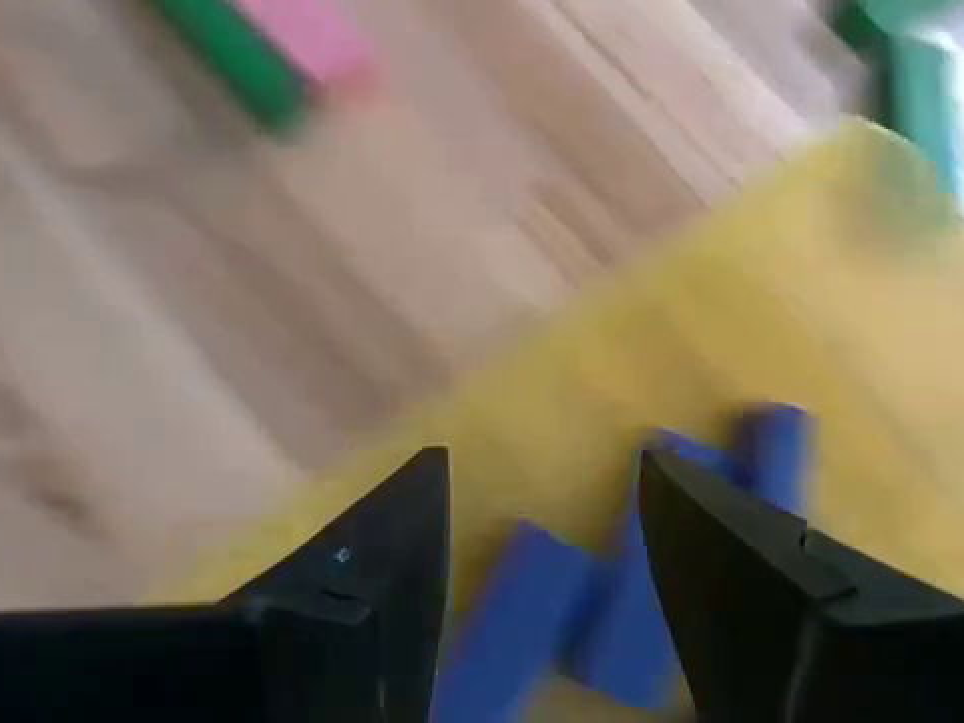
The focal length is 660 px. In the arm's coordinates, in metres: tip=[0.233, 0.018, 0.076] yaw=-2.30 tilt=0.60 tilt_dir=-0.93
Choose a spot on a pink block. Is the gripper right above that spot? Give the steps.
Pink block: pixel (310, 31)
Going straight down, the gripper lands at: (491, 490)
Gap right in the picture ≈ -0.064 m
Gap up in the picture ≈ 0.148 m
Picture right, in the arm's axes = (cos(yaw), sin(yaw)) = (cos(-2.30), sin(-2.30)) = (-0.666, -0.746)
Picture up, in the arm's axes = (-sin(yaw), cos(yaw)) = (0.746, -0.666)
Move = gap right · picture right + gap up · picture up = -0.064 · (-0.666, -0.746) + 0.148 · (0.746, -0.666) = (0.153, -0.051) m
Target = tip + move = (0.233, 0.018) + (0.153, -0.051) = (0.386, -0.033) m
Distance to move = √(0.153² + (-0.051)²) = 0.161 m
Lined up (within 0.02 m)? 0.161 ≥ 0.02, so no
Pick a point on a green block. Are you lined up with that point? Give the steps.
Green block: pixel (256, 71)
Going straight down, the gripper lands at: (491, 490)
Gap right in the picture ≈ -0.076 m
Gap up in the picture ≈ 0.121 m
Picture right, in the arm's axes = (cos(yaw), sin(yaw)) = (cos(-2.30), sin(-2.30)) = (-0.666, -0.746)
Picture up, in the arm's axes = (-sin(yaw), cos(yaw)) = (0.746, -0.666)
Move = gap right · picture right + gap up · picture up = -0.076 · (-0.666, -0.746) + 0.121 · (0.746, -0.666) = (0.141, -0.024) m
Target = tip + move = (0.233, 0.018) + (0.141, -0.024) = (0.374, -0.006) m
Distance to move = √(0.141² + (-0.024)²) = 0.143 m
Lined up (within 0.02 m)? 0.143 ≥ 0.02, so no
